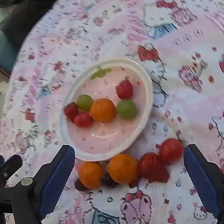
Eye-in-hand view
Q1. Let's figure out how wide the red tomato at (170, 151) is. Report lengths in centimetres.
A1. 3.2 centimetres

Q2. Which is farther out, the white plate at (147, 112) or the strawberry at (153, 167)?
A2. the white plate

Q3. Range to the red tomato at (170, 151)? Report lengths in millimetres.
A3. 198 millimetres

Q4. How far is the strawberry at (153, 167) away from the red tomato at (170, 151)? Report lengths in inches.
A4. 1.2 inches

